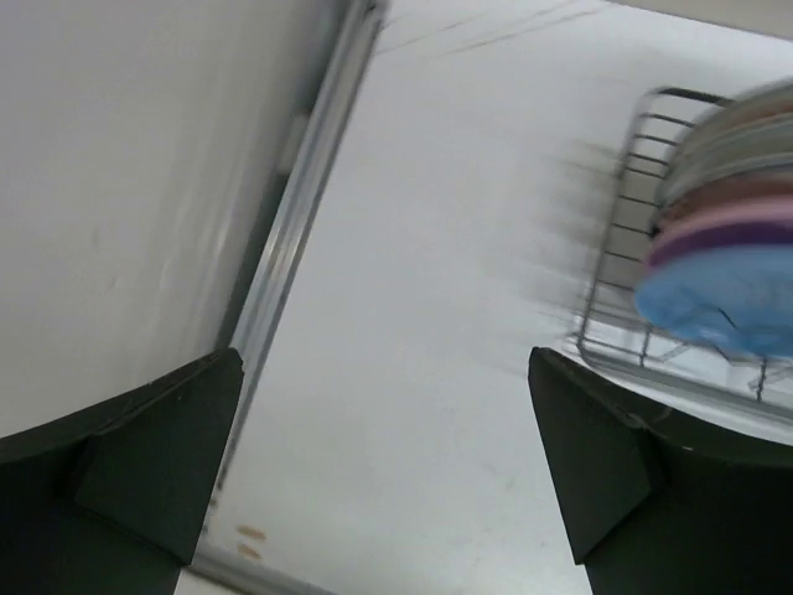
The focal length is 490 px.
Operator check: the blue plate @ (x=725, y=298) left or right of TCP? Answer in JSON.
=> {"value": "right"}
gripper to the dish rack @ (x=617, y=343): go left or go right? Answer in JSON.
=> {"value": "right"}
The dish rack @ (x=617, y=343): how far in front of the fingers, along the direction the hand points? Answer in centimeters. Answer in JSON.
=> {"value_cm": 19.5}
